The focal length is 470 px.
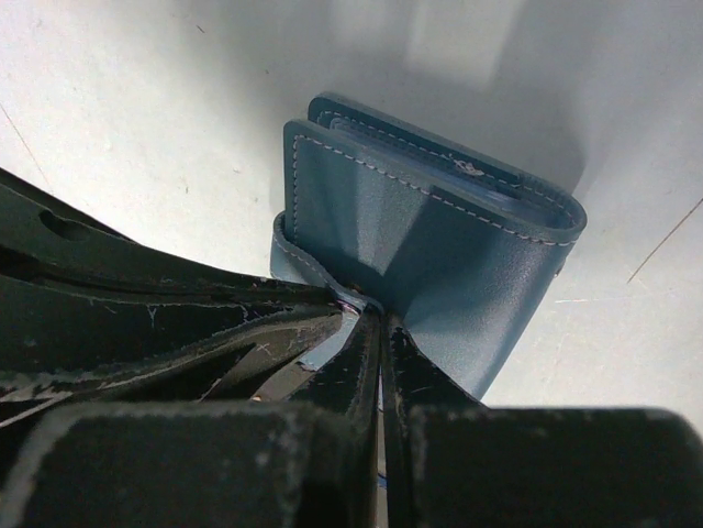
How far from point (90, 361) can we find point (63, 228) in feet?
0.104

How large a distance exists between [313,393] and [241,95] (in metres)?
0.096

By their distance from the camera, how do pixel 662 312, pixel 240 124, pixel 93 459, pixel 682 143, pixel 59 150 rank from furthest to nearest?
1. pixel 59 150
2. pixel 240 124
3. pixel 662 312
4. pixel 682 143
5. pixel 93 459

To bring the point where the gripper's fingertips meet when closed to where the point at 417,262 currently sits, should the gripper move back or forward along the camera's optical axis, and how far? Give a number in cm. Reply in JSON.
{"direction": "back", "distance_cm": 2.5}

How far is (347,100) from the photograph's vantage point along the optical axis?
0.123 meters

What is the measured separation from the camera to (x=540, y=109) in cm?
10.1

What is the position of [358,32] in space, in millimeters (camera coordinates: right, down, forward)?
(2, -55, 111)

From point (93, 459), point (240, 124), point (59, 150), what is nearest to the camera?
point (93, 459)

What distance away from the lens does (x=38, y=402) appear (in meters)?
0.072

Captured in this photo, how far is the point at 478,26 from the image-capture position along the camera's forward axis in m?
0.097

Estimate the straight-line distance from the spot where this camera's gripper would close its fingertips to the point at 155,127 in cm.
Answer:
10.4

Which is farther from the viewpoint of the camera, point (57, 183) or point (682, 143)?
point (57, 183)

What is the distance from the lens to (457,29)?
100 millimetres

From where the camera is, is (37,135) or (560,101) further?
(37,135)

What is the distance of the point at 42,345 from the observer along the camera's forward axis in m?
0.069

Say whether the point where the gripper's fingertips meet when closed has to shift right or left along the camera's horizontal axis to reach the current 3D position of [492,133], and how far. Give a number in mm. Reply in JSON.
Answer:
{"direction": "right", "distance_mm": 24}

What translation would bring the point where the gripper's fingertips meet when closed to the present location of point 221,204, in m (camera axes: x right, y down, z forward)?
(-0.057, -0.040, 0.028)

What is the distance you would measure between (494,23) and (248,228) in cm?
11.2

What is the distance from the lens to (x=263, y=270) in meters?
0.189

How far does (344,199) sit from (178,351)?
56 millimetres

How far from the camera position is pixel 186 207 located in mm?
190

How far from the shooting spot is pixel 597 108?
9.5 centimetres

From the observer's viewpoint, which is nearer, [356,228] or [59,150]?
[356,228]

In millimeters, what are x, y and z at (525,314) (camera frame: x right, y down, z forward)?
(44, 13, 118)

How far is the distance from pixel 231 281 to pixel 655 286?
4.11 inches

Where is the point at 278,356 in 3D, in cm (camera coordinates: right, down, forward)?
(-2.0, 2.6, 13.5)
